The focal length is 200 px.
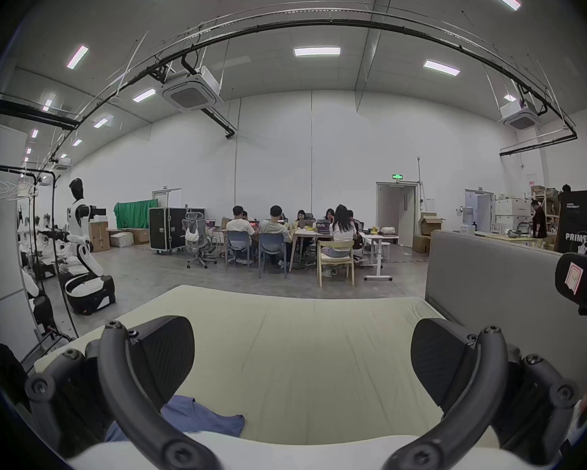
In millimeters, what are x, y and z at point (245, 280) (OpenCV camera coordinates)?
(-819, 783, 3219)

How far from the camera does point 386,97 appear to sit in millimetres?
5194

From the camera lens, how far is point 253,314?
1129 millimetres

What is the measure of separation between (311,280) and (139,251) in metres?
5.454

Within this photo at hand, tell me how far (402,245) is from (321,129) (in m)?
4.931

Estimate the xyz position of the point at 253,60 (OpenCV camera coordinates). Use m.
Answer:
(-1.206, -4.842, 3.935)

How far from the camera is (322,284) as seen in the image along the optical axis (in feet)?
10.018

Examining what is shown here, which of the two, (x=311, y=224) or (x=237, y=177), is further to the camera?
(x=237, y=177)

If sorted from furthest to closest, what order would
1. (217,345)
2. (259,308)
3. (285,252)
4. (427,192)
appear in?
(427,192)
(285,252)
(259,308)
(217,345)

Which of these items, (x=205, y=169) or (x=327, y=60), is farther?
(x=205, y=169)

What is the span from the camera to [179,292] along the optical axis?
54.34 inches

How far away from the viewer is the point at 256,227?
3.962 meters

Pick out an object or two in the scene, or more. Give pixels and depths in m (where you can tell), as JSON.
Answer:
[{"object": "partition", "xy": [493, 275]}, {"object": "table", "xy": [314, 354], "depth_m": 0.763}, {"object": "shirt", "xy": [203, 420]}]

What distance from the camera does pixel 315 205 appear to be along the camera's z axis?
5.984 meters

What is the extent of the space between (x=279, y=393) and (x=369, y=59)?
5545mm

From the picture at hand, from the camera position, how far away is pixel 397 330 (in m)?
0.861

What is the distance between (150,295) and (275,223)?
2.285 metres

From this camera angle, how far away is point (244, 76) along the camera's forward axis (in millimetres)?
4667
